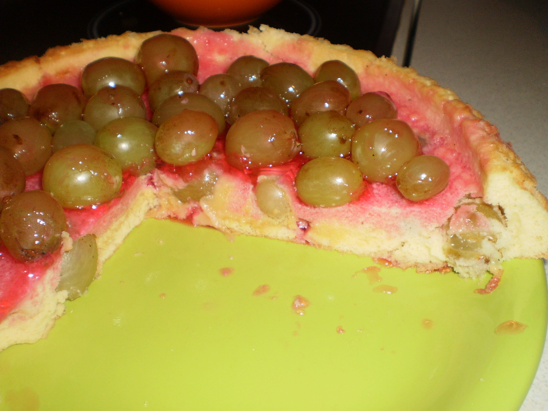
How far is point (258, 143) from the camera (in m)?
0.199
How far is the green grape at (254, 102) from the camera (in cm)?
23.3
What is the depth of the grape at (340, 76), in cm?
25.3
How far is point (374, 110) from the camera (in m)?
0.223
